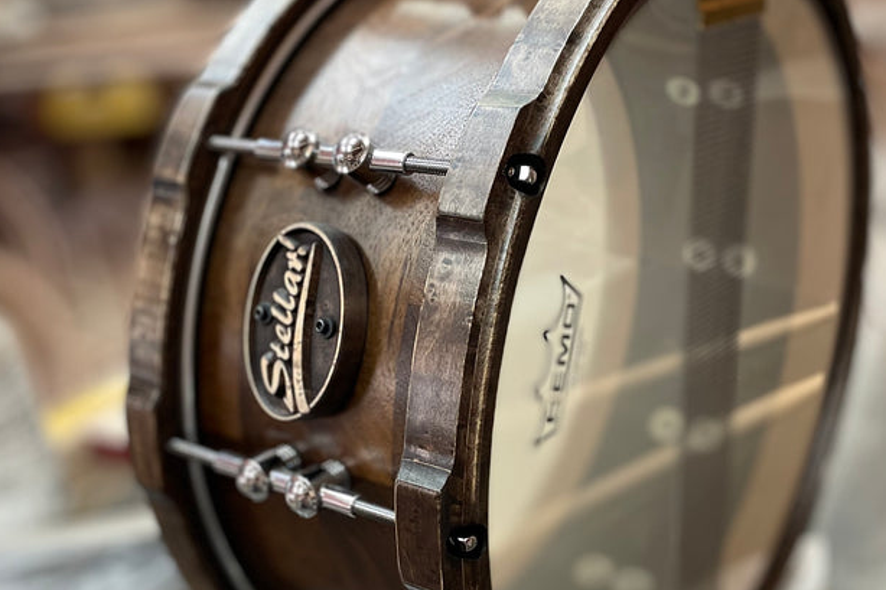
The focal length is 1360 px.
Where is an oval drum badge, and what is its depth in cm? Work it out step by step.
Location: (305, 322)
Edges: (292, 420), (318, 227)
Span in pixels = √((318 - 292)² + (420 - 227)²) = 195 px
Actual span ≈ 7.8 cm
Distance from the camera = focal length × actual span / span in pixels = 1360 × 7.8 / 195 = 54.4 cm
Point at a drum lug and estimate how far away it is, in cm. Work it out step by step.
Location: (336, 157)
Edges: (209, 143), (446, 172)
Span in pixels = √((446 - 209)² + (172 - 143)²) = 239 px
Actual span ≈ 9.3 cm
Distance from the camera = focal length × actual span / span in pixels = 1360 × 9.3 / 239 = 52.9 cm
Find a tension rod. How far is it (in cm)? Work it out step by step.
Location: (286, 479)
Edges: (168, 445), (393, 512)
Span in pixels = √((393 - 168)² + (512 - 445)²) = 235 px
Actual span ≈ 9.5 cm
Distance from the camera = focal length × actual span / span in pixels = 1360 × 9.5 / 235 = 55.0 cm
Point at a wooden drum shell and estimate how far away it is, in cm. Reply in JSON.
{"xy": [419, 284], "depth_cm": 52.1}
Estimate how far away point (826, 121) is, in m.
0.676
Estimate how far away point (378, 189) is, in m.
0.535
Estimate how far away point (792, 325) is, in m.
0.673
